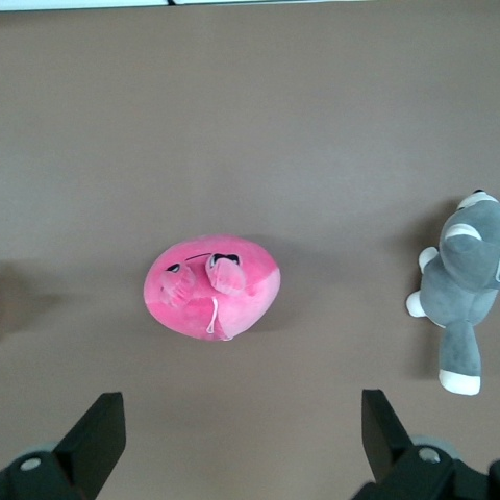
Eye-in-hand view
Ignoring sideways offset, the pink toy at pixel (210, 285) is ahead of the fingertips along the approach axis by 12.6 inches.
To line up with the pink toy at pixel (210, 285), the gripper must shift left.
